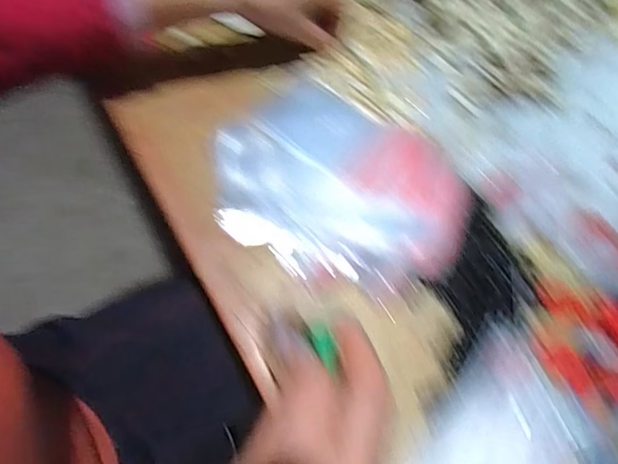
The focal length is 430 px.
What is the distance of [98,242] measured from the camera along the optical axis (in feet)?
3.882

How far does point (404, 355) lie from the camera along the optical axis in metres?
0.347

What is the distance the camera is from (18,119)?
110.6 cm

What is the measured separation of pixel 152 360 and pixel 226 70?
29.1 cm

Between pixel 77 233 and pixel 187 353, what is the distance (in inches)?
35.58

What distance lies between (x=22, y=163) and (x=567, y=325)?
1.245m

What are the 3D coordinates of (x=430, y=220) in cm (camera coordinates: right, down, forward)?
(10.8, -1.1, 37.5)

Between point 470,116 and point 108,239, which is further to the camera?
point 108,239

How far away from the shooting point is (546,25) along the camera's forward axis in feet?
1.521

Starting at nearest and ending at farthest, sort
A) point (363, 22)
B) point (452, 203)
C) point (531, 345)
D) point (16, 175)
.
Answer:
point (531, 345)
point (452, 203)
point (363, 22)
point (16, 175)

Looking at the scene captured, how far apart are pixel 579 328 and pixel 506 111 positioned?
21.2 cm

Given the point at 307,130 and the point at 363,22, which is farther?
the point at 363,22

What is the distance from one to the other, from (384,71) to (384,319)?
0.262 metres

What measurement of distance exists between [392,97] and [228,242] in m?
0.224

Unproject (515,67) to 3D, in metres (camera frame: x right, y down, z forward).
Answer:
(0.215, -0.171, 0.424)

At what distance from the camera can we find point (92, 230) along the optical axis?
3.873 ft

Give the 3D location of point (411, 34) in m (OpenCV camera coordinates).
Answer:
(0.116, -0.223, 0.464)

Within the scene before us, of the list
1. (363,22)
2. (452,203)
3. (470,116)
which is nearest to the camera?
(452,203)

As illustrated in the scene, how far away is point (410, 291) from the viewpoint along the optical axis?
1.198 feet

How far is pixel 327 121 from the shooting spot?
0.417 metres

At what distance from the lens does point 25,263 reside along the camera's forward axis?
1144 millimetres

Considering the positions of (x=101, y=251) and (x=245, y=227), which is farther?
(x=101, y=251)

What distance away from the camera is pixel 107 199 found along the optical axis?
1.182m
